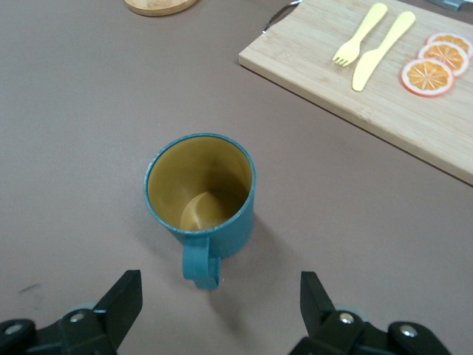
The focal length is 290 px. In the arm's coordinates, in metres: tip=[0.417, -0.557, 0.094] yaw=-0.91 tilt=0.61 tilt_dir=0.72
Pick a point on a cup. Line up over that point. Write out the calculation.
Cup: at (201, 192)
Where the gripper would land: (233, 308)
Offset right in the picture ≈ -0.033 m
Offset up in the picture ≈ 0.113 m
Picture right, in the arm's axes = (cos(yaw), sin(yaw)) = (cos(-0.91), sin(-0.91)) = (0.614, -0.790)
Picture up, in the arm's axes = (-sin(yaw), cos(yaw)) = (0.790, 0.614)
Move = offset right × picture right + offset up × picture up = -0.033 × (0.614, -0.790) + 0.113 × (0.790, 0.614) = (0.069, 0.095) m
Goal = tip + move = (0.417, -0.557) + (0.069, 0.095) = (0.486, -0.462) m
Length of the move = √(0.069² + 0.095²) = 0.117 m
Lined up to begin with (within 0.02 m)? 0.117 ≥ 0.02, so no
